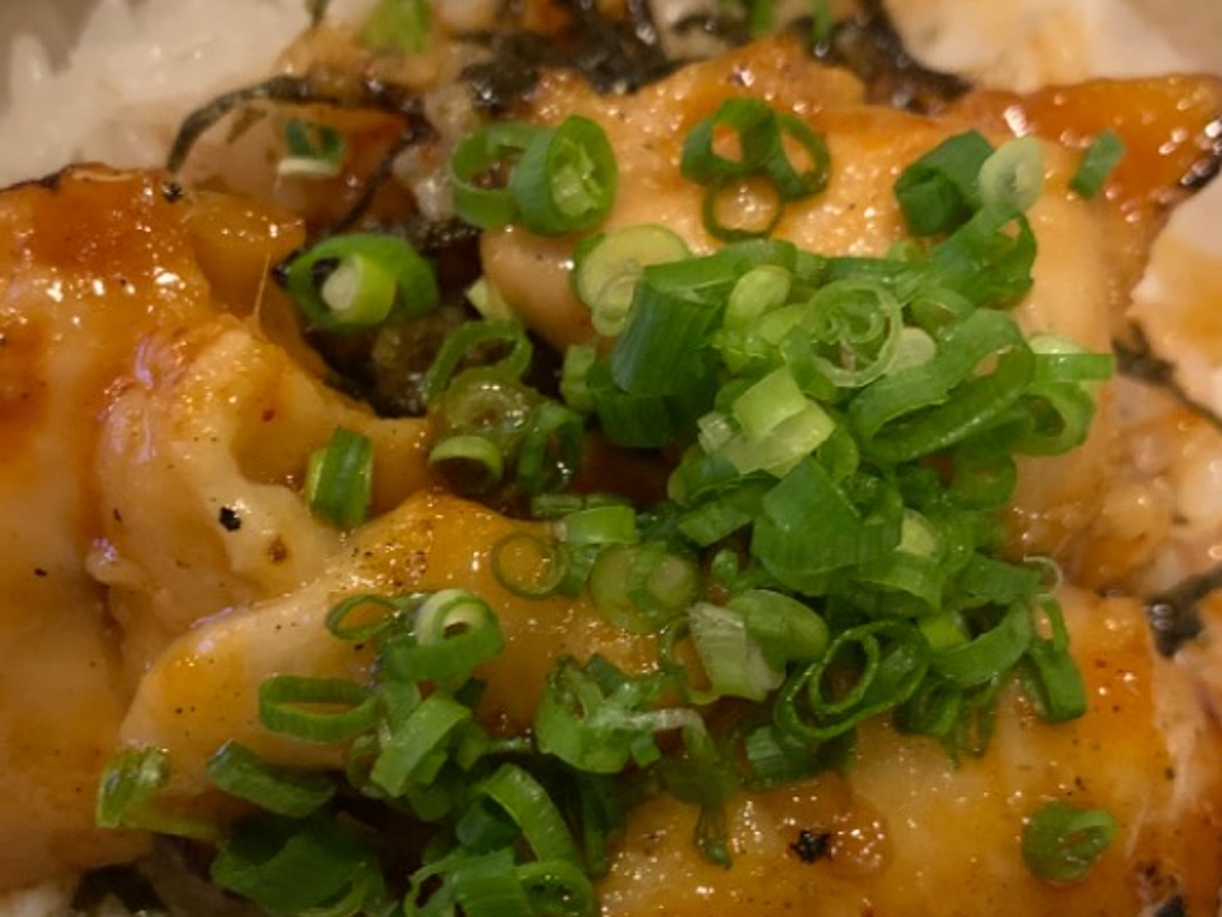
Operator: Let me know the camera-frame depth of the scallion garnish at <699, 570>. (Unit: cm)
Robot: 14.7 cm.
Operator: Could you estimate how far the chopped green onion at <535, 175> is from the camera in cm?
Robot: 15.6 cm.
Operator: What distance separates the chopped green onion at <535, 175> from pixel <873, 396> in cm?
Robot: 2.9 cm.
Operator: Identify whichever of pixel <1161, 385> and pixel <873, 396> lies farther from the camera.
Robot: Pixel <1161, 385>.
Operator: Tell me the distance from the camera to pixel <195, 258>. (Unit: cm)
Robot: 15.7 cm.
